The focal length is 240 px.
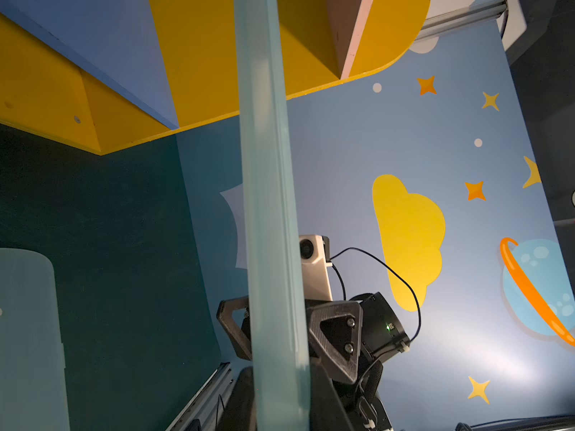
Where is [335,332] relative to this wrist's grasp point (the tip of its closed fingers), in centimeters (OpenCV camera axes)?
(4.3, 4.3, 12.1)

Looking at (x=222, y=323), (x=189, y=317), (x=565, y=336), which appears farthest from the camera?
(x=565, y=336)

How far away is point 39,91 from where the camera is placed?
0.313 metres

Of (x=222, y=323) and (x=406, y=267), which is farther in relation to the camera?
(x=406, y=267)

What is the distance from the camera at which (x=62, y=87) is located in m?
0.347

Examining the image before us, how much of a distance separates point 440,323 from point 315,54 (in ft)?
2.232

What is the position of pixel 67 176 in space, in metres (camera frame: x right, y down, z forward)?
(-0.297, -0.048, 0.331)

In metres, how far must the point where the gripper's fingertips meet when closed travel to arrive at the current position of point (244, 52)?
0.113

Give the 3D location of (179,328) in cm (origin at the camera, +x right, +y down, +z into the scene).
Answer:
(-22.7, 22.3, 49.5)

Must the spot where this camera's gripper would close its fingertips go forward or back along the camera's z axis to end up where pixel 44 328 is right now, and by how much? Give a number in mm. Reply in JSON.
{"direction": "forward", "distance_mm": 157}

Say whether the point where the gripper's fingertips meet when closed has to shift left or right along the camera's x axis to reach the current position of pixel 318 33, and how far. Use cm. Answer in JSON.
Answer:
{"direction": "right", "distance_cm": 4.4}

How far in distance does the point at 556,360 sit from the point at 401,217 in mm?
525

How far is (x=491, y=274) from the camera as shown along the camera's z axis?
642mm

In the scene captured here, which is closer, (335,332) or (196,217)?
(335,332)

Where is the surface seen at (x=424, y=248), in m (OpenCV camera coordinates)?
(0.381, 0.089, 0.664)

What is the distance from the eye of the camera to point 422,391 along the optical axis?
62.4 centimetres

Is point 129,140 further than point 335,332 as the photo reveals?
Yes

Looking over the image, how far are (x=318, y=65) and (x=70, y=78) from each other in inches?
14.03

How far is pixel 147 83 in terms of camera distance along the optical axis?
1.034ft

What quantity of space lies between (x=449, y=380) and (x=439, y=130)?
25.27 inches

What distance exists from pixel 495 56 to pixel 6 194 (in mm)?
1052

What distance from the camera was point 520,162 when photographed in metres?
0.666

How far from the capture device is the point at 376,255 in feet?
2.205

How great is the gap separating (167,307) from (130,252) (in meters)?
0.131

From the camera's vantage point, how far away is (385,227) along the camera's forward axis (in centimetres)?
67.8

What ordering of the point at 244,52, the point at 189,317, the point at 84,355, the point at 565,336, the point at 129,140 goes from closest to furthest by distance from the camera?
the point at 244,52
the point at 84,355
the point at 129,140
the point at 189,317
the point at 565,336

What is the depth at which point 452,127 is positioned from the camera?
69.1 centimetres
